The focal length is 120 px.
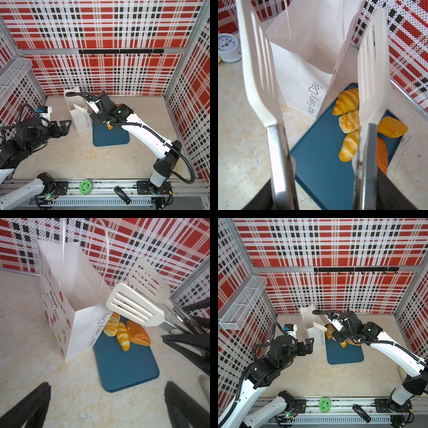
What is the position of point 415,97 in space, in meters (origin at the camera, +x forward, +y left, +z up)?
(0.521, -0.422, 0.032)

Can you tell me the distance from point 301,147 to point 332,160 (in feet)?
0.345

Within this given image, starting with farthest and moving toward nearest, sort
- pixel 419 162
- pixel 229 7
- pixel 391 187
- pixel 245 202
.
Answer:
pixel 229 7, pixel 419 162, pixel 245 202, pixel 391 187

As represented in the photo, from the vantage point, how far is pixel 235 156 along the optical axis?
353 mm

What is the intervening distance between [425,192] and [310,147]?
16.16 inches

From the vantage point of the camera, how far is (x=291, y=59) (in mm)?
180

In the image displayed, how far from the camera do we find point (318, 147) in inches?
15.11

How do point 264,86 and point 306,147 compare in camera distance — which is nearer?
point 264,86

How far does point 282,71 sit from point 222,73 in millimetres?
343

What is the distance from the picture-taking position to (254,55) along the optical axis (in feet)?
0.226

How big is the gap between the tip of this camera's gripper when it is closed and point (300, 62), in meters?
0.141

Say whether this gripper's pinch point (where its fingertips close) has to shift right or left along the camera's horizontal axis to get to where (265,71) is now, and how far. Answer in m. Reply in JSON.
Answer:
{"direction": "left", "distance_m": 0.038}

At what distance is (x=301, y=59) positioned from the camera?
17.0 centimetres

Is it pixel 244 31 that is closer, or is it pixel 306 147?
pixel 244 31

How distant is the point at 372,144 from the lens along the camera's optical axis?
0.254ft

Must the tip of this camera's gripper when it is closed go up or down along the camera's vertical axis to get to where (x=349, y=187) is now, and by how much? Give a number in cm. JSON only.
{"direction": "down", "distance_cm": 18.5}

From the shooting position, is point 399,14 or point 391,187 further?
point 399,14

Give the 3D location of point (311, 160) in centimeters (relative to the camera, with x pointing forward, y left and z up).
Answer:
(37.0, 3.5, -16.1)

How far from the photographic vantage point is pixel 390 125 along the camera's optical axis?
380 mm

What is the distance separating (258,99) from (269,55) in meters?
0.035

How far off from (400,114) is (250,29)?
21.33 inches

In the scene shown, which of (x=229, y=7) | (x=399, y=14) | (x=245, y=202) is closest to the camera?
(x=245, y=202)

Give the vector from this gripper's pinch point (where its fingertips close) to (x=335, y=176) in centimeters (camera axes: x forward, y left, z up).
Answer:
(26.9, -3.6, -15.5)

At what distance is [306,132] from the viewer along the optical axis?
38.7cm

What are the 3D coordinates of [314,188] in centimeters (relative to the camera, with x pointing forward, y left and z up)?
(34.9, 2.4, -22.6)

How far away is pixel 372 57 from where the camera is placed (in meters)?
0.086

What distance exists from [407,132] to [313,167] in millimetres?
375
